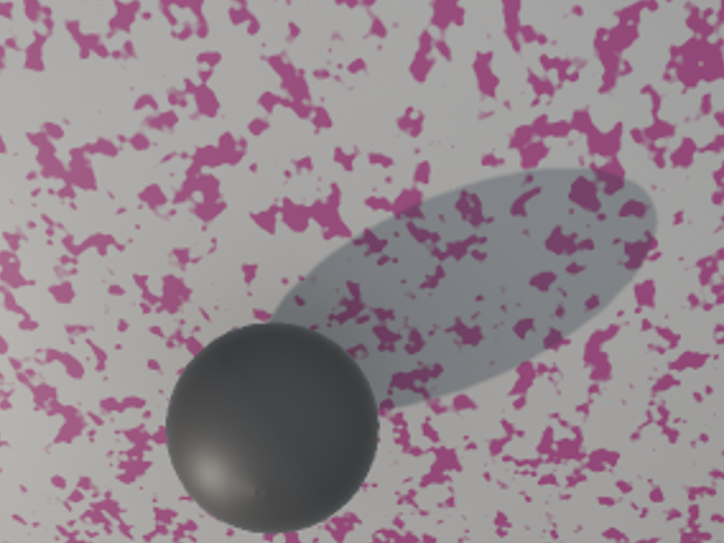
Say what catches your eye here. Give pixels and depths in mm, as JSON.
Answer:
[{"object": "ball", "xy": [271, 427], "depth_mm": 147}]

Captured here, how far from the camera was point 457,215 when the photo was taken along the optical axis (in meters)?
0.169

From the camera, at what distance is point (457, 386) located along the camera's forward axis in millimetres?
184

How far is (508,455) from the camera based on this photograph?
0.627 feet

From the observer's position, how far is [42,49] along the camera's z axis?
0.526ft
